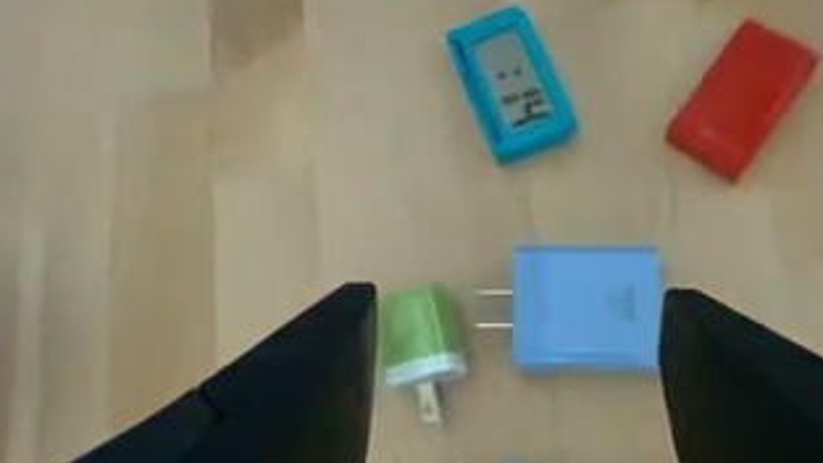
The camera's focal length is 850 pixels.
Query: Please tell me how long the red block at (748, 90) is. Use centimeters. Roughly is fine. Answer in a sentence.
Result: It comes to about 6 cm.
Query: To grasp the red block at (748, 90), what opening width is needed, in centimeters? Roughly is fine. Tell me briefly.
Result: About 3 cm across.
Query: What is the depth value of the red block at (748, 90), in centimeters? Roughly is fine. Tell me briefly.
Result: About 34 cm from the camera.
